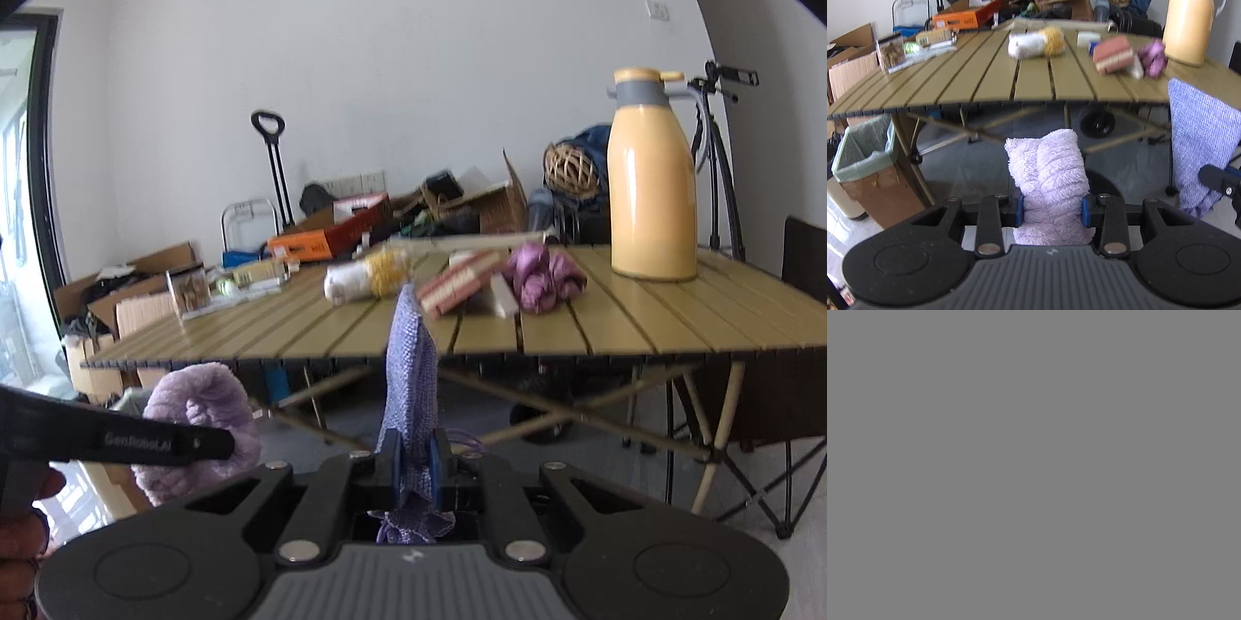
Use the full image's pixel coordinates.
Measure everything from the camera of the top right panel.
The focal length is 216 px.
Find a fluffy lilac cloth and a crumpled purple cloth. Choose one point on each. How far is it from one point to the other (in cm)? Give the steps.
Fluffy lilac cloth: at (1052, 171), depth ≈ 11.7 cm
Crumpled purple cloth: at (1152, 57), depth ≈ 35.0 cm
Difference in the image plane ≈ 24.4 cm
Depth difference = 35.0 - 11.7 = 23.3 cm
Total distance = √(difference in the image plane² + depth difference²) = √(24.4² + 23.3²) = 33.7 cm
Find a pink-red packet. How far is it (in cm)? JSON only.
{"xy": [1113, 55], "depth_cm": 34.2}
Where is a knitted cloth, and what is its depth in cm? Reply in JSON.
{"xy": [1202, 140], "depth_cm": 15.5}
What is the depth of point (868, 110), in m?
0.276
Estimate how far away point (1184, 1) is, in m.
0.409
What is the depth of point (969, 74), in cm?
36.8
